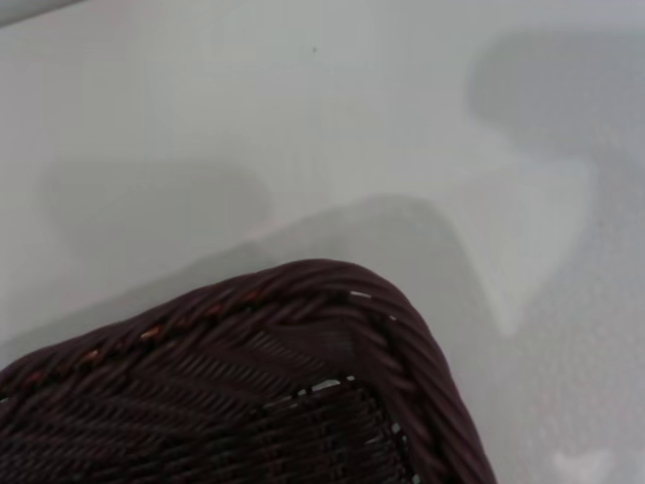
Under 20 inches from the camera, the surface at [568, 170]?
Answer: yes
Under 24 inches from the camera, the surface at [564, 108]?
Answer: yes
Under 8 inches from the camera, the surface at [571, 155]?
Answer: no
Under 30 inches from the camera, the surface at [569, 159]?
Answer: yes
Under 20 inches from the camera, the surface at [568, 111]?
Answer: yes
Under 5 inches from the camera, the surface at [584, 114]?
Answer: no
